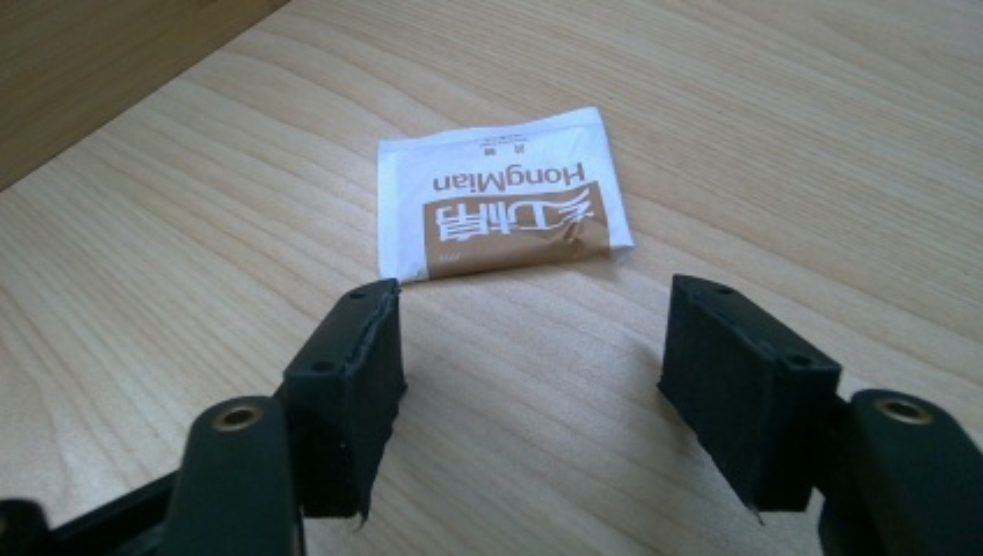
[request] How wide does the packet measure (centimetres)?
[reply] About 6.0 centimeters, judging by the image.
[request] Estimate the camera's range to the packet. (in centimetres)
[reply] Looks like 12.5 centimeters.
